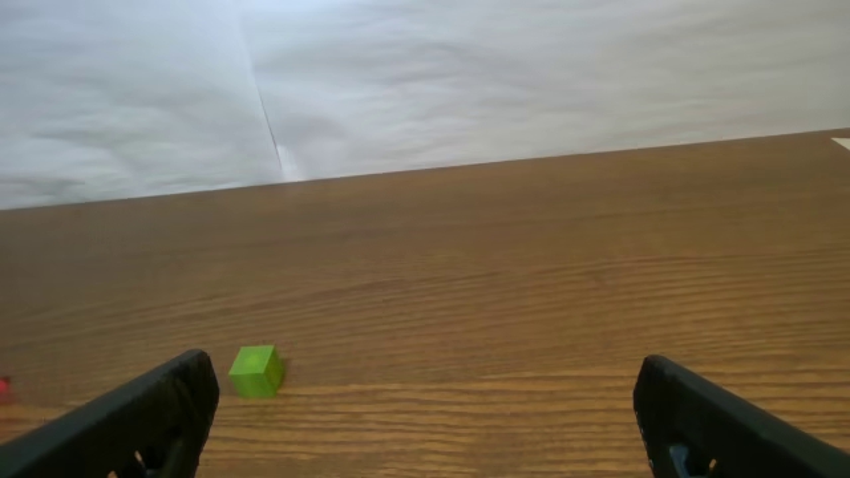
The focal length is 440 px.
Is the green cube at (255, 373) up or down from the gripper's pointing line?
down

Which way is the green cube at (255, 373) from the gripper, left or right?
left

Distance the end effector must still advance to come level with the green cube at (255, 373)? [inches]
6 inches

